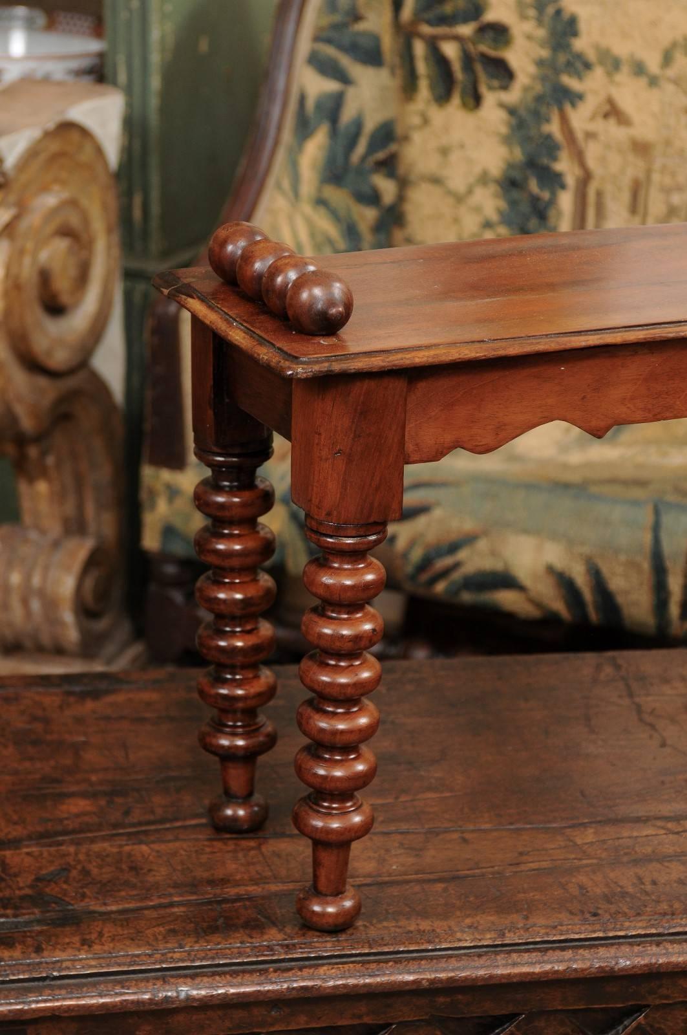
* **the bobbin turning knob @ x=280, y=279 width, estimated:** 0.04 metres.
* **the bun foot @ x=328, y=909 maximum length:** 0.05 metres.
